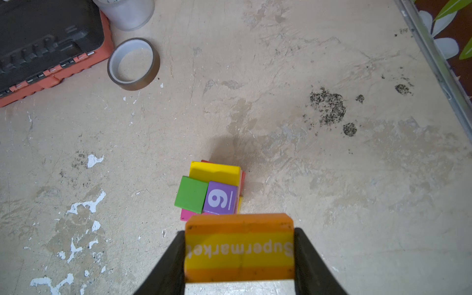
What width must the gripper clear to close on the green block at (192,188) (cm)?
Answer: 3.0 cm
Let me know the depth of the purple block at (222,194). Use cm.
Answer: 16.6 cm
What is the direct line distance between the purple block at (222,194) and the green block at (192,188) (cm)?
Answer: 3.2 cm
